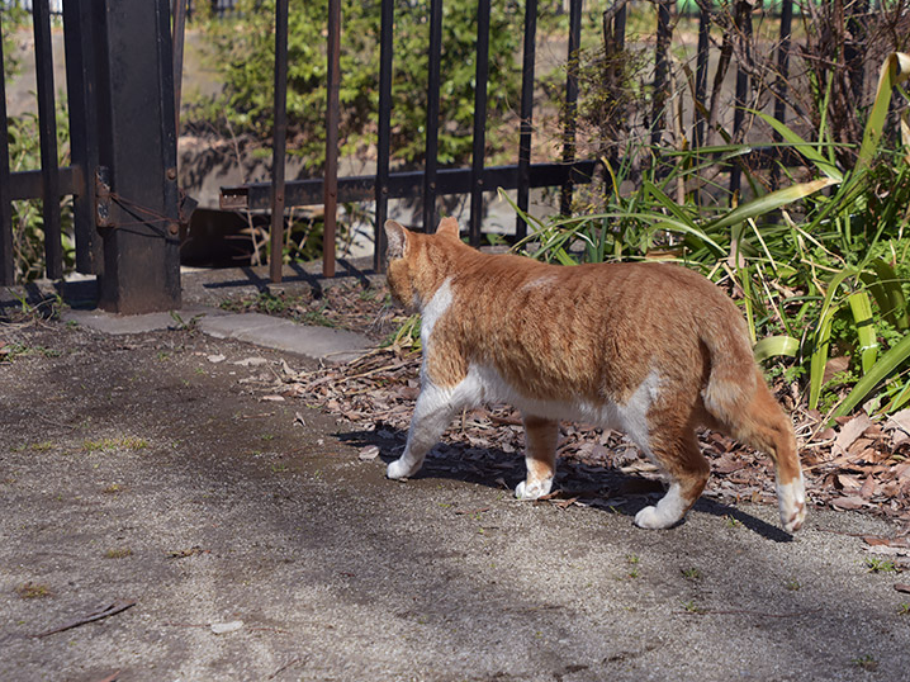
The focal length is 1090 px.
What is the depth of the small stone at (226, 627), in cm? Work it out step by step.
Opposite edges: (210, 628), (243, 624)
Real span ~ 7.2 cm
Apparent span = sqrt((243 - 210)**2 + (628 - 624)**2) = 33 px
Distance from the camera = focal length * real span / apparent span = 1090 * 7.2 / 33 = 237.8 cm
